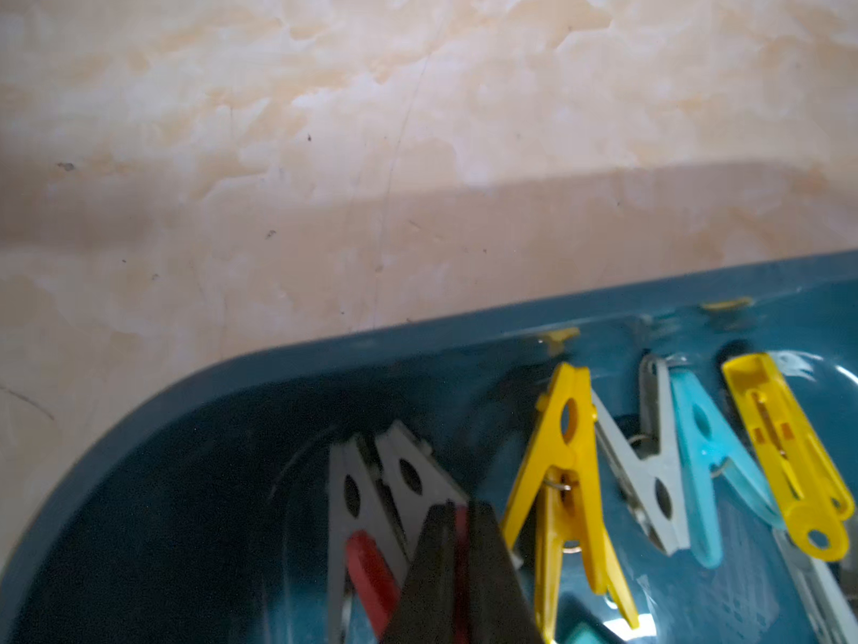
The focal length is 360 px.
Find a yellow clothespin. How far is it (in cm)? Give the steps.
Location: (812, 492)
Edge pixels: (763, 469), (821, 444)
Size in the image = sqrt((821 - 763)^2 + (469 - 444)^2) = 63 px
Physical size ≈ 1.9 cm
Depth = focal length * physical size / size in the image = 360 * 1.9 / 63 = 10.9 cm
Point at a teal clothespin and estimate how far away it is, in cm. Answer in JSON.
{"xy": [711, 448], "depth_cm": 11.5}
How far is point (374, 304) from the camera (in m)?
0.131
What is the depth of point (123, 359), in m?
0.123
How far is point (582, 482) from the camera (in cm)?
9.9
